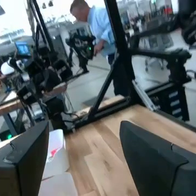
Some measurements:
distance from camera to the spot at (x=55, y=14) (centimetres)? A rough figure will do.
Roughly 392 cm from the viewpoint.

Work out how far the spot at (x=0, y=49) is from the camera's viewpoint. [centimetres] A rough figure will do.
That's 415 cm.

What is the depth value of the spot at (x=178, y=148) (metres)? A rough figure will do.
0.08 m.

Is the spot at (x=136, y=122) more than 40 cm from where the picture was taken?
yes

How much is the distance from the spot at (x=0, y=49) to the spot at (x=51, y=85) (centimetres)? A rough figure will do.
Around 445 cm, point to point.

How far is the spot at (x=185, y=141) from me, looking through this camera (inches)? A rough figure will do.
The depth is 21 in.

